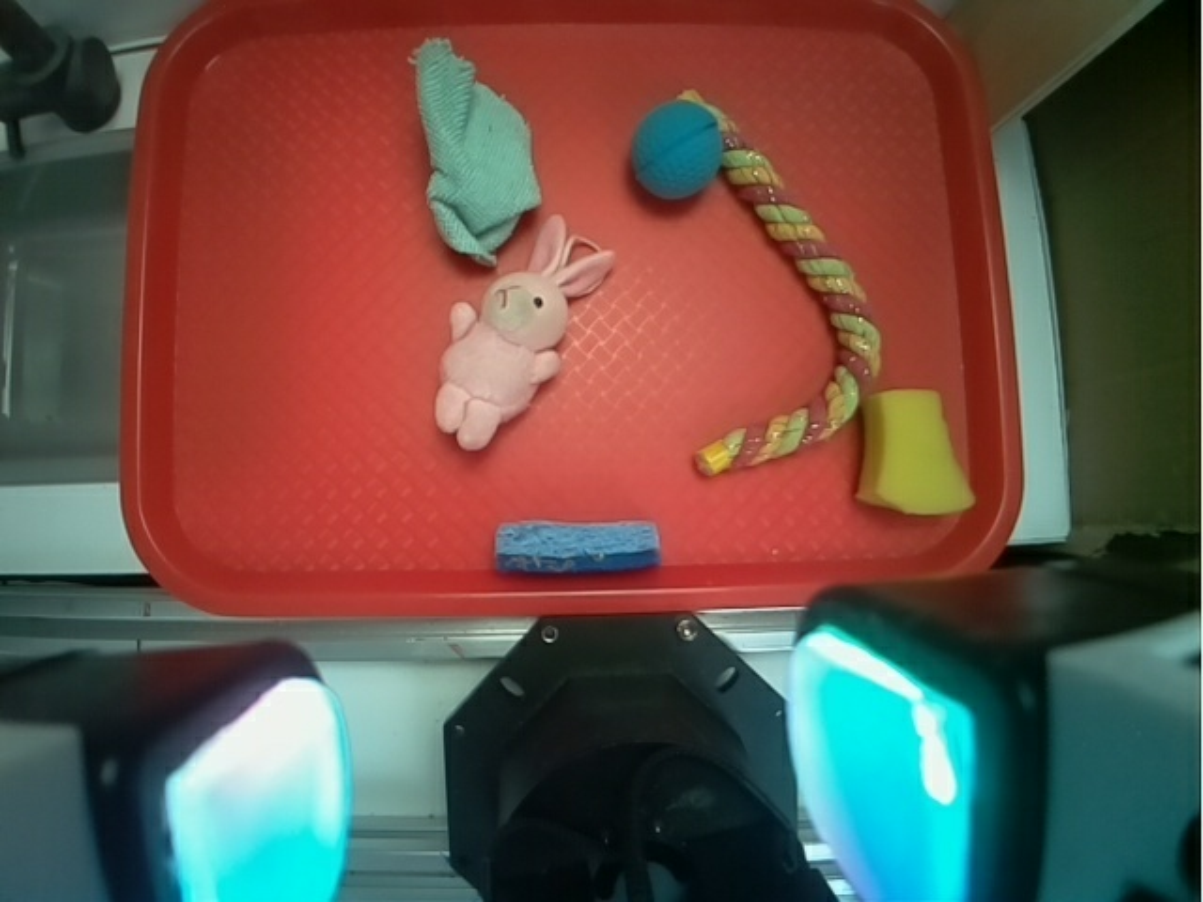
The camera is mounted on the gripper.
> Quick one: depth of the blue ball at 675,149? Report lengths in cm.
26.2 centimetres.
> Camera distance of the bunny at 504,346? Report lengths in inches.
10.0 inches.
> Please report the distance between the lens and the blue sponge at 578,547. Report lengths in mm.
260 millimetres.
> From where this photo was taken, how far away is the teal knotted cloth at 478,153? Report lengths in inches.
9.9 inches.
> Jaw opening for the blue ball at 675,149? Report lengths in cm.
3.9 centimetres.
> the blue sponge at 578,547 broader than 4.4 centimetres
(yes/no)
No.
